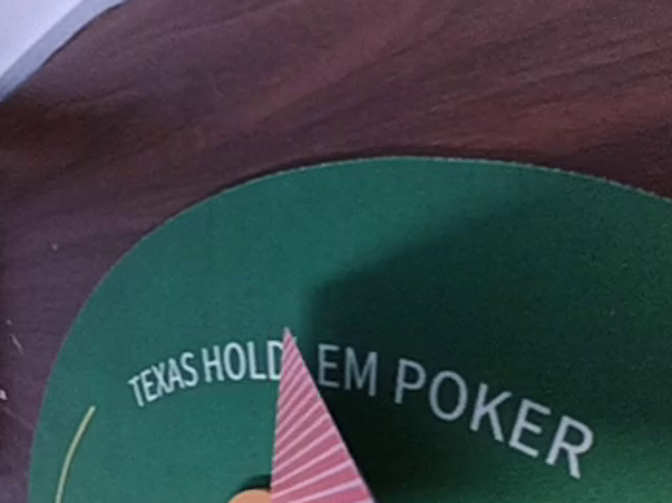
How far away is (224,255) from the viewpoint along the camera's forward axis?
0.607 feet

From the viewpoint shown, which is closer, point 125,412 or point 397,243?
point 397,243

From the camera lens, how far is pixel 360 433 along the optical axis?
148 mm

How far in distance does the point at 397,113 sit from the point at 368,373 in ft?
0.196

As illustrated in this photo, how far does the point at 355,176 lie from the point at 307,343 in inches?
1.69

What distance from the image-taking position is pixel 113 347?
0.232 meters

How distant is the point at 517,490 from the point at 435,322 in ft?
0.128

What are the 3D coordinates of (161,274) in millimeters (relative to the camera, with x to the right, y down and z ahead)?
(-57, 7, 209)

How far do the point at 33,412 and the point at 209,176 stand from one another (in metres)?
0.191

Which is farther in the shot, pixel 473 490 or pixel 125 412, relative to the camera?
pixel 125 412

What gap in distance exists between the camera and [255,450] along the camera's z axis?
0.571 ft

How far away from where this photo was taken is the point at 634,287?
106 mm

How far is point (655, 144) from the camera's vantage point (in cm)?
10.5

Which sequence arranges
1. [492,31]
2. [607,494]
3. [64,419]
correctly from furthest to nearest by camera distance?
1. [64,419]
2. [492,31]
3. [607,494]

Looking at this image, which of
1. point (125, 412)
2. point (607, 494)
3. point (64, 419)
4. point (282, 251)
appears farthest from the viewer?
point (64, 419)

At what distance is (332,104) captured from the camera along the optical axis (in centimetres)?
16.1

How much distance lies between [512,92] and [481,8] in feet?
0.070

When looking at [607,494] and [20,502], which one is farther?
[20,502]

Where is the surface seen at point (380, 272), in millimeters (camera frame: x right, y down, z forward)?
(10, 5, 145)

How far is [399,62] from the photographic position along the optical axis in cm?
14.6

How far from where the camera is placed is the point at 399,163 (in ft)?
0.467

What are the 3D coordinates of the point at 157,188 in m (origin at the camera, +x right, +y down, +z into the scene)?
(-0.061, -0.022, 0.217)

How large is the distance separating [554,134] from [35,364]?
0.276 m
